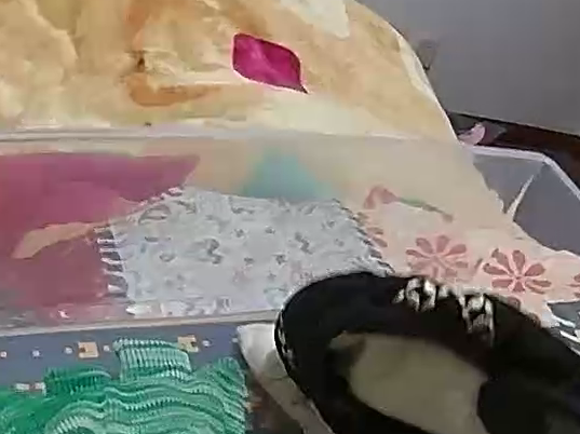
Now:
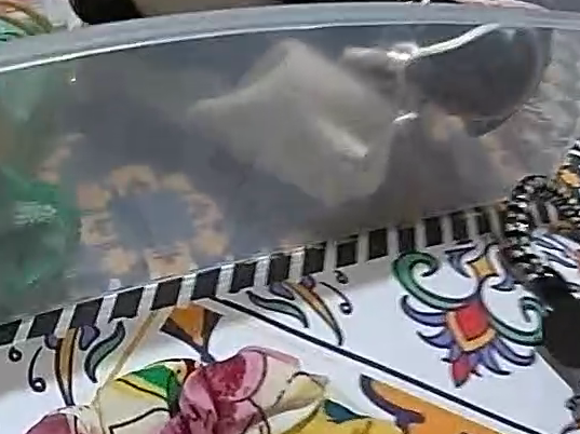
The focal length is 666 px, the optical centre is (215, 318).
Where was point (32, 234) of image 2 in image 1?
out of view
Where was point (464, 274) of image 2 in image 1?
out of view
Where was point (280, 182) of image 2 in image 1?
out of view
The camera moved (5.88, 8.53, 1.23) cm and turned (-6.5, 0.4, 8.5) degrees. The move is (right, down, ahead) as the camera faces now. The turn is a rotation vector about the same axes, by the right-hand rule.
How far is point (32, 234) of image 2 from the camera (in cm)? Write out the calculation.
Match in image 1: out of view, so can't triangulate
Depth by eye ≈ 12.9 cm
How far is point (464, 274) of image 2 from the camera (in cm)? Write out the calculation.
Match in image 1: out of view, so can't triangulate
Depth by eye ≈ 17.9 cm
